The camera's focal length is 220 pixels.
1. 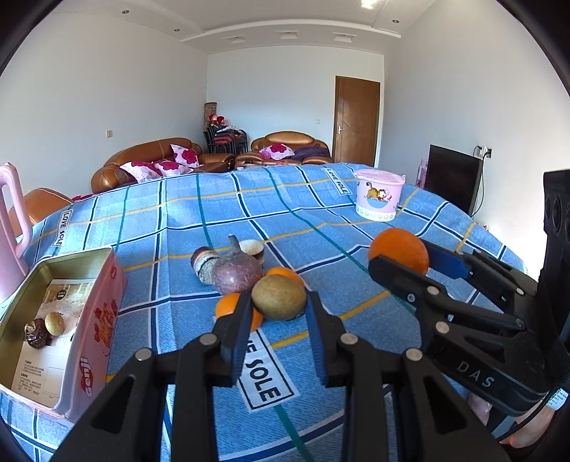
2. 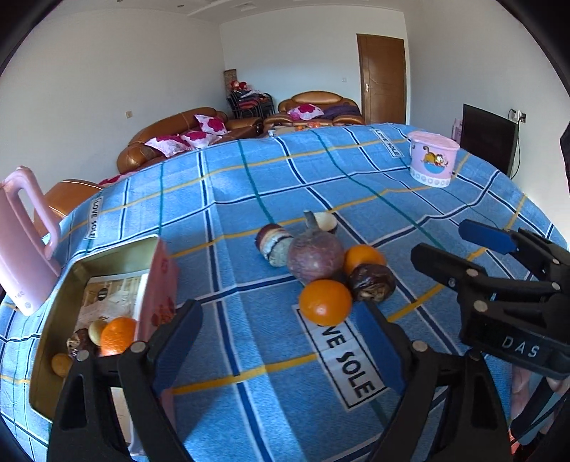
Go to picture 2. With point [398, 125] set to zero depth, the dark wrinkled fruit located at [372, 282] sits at -0.3 m.
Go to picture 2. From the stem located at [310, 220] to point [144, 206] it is 0.3 m.
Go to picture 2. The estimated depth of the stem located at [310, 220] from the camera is 0.2 m.
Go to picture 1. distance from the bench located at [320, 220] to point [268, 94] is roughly 4.2 m
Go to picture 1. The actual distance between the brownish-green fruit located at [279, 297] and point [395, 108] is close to 4.2 m.
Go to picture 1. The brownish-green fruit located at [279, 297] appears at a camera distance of 0.1 m.
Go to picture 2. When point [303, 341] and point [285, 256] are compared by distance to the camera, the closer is point [303, 341].
